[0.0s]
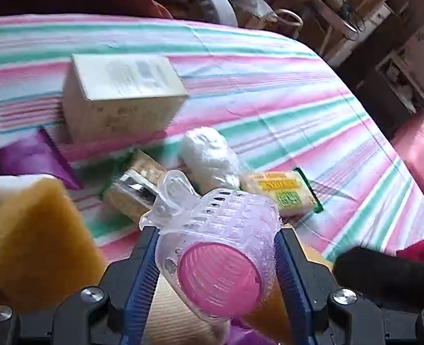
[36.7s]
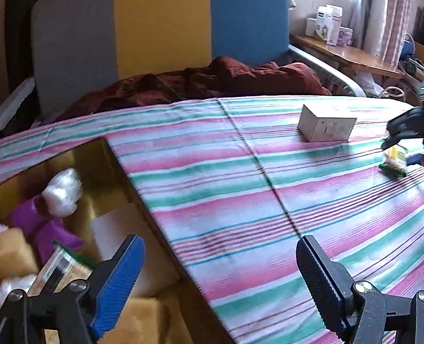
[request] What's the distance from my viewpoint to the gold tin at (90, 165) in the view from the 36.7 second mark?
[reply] 284 millimeters
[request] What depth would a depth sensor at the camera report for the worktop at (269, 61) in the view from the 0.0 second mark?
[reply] 527 millimeters
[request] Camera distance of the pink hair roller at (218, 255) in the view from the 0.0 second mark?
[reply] 114 millimeters
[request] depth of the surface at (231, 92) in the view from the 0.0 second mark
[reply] 404 millimeters
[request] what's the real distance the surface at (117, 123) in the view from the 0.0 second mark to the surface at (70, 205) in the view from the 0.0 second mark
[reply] 124 millimeters
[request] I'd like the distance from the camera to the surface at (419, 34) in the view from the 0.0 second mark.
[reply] 2091 millimeters
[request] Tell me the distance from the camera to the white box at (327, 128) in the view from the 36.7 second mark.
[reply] 367 millimeters
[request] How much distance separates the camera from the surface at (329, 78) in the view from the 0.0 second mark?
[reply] 655 millimeters
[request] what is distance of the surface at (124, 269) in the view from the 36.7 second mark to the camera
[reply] 92 millimeters
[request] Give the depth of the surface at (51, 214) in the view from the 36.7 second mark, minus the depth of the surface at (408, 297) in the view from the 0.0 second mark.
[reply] 117 millimeters
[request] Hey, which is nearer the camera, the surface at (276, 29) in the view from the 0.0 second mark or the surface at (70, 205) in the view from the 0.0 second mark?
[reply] the surface at (70, 205) in the view from the 0.0 second mark
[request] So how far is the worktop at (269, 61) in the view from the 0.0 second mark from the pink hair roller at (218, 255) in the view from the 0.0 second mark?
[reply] 482 millimeters
